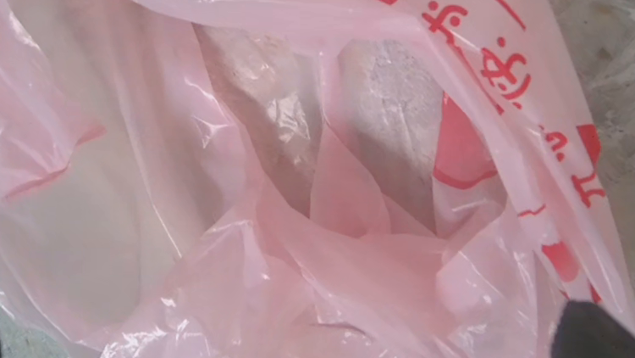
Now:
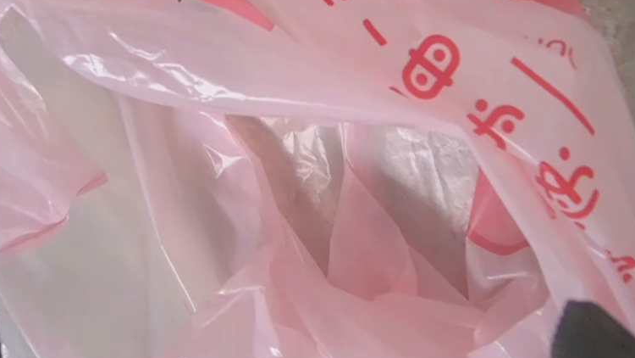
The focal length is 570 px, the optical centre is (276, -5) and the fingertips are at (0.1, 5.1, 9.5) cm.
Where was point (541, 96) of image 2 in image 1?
out of view
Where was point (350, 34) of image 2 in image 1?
out of view
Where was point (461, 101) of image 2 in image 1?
[416, 3]
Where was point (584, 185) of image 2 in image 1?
[518, 69]
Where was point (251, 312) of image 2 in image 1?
[240, 243]
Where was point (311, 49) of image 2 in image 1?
out of view
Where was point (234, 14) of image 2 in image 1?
out of view
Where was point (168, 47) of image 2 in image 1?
out of view
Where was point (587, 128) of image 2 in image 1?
[519, 24]
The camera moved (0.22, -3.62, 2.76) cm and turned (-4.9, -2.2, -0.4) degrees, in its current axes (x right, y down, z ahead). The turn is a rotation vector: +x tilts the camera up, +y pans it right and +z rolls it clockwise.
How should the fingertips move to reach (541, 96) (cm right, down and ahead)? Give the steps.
Match in image 1: out of view, so can't triangulate
Depth ≈ 14.0 cm
Right of the camera ≈ 6.5 cm
Down from the camera ≈ 2.3 cm
From the fingertips = (right, down, depth) - fingertips = (6.5, 2.3, 14.0) - (0.1, 5.1, 9.5) = (6.4, -2.8, 4.5) cm
Would closing now pinch that exact spot? no
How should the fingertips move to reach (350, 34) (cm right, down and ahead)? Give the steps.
Match in image 1: out of view, so can't triangulate
Depth ≈ 14.7 cm
Right of the camera = (x - centre x) * depth / focal length = (350 - 276) * 14.7 / 570 = 1.9 cm
Down from the camera = (y - centre y) * depth / focal length = (34 - (-5)) * 14.7 / 570 = 1.0 cm
From the fingertips = (right, down, depth) - fingertips = (1.9, 1.0, 14.7) - (0.1, 5.1, 9.5) = (1.8, -4.1, 5.2) cm
Would closing now pinch that exact spot? no
